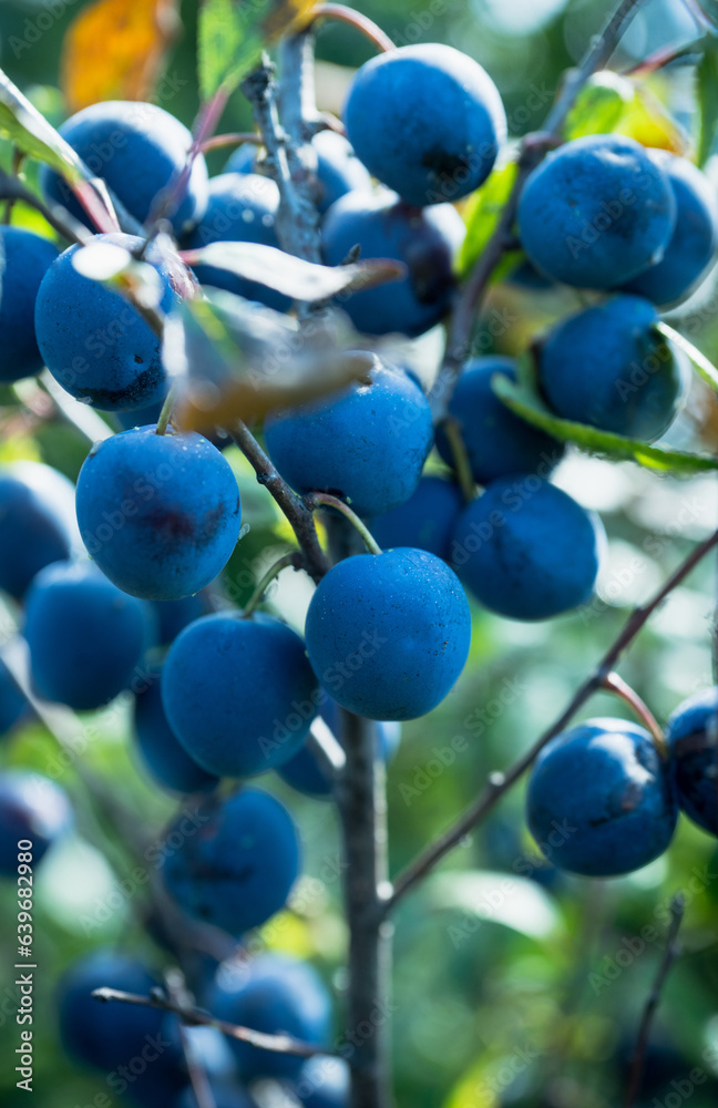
the blue plum at x=159, y=511, width
Answer:
Best guess: 0.014 m.
Work out how long the thin twig at x=212, y=1022 is.
Answer:
Probably 0.026 m.
Tell me how far into the scene the blue plum at x=159, y=511 sits, measured from the camera.
Answer:
The depth is 0.124 m.
Between the blue plum at x=159, y=511 and the narrow leaf at x=293, y=269, how far is it?
Answer:
They're about 0.025 m apart.
